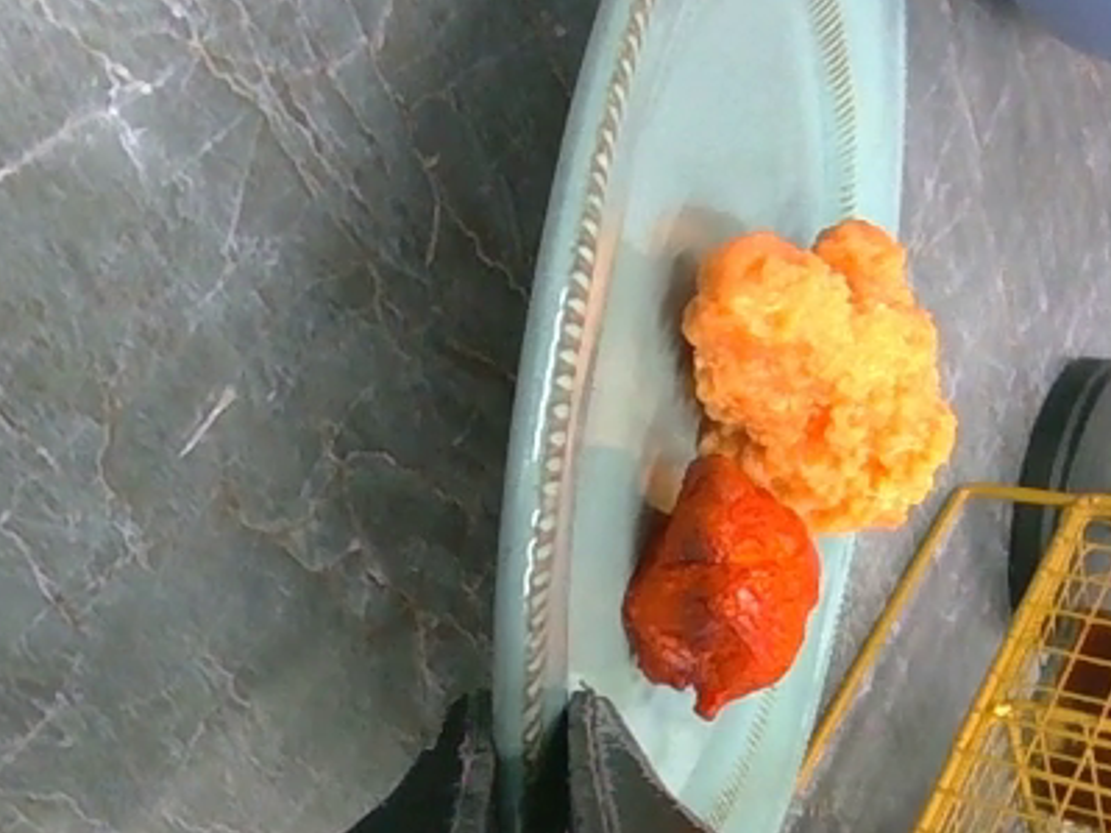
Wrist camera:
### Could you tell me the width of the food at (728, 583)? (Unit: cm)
That'd be about 3.1 centimetres.

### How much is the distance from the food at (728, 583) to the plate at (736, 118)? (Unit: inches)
Around 3.3 inches, point to point.

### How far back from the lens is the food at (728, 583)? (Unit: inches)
Somewhere near 8.1 inches.

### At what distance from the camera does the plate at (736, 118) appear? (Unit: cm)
Maybe 21.4 centimetres.

